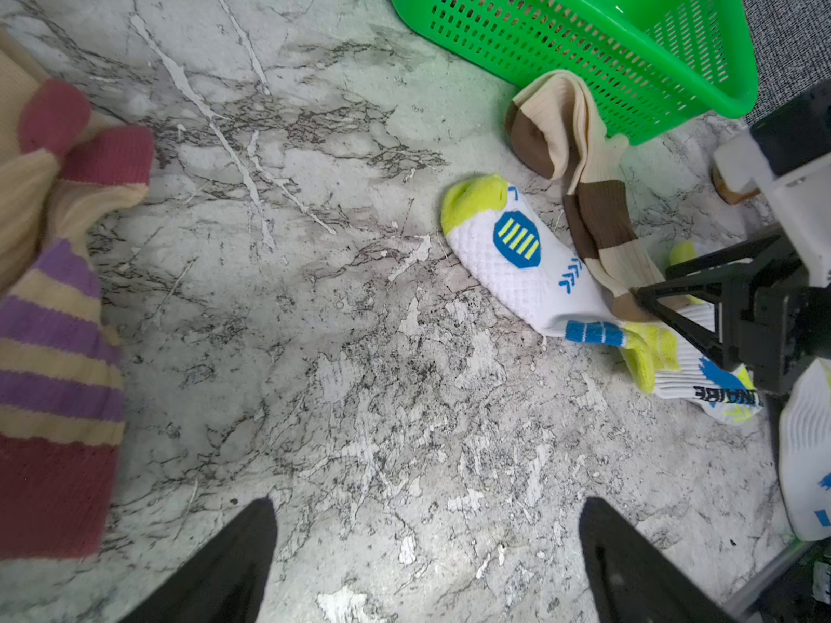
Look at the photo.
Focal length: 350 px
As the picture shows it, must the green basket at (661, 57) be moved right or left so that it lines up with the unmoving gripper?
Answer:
left
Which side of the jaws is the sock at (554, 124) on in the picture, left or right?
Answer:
right
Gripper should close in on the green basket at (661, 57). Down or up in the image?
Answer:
up
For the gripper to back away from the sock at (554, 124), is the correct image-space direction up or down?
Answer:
down
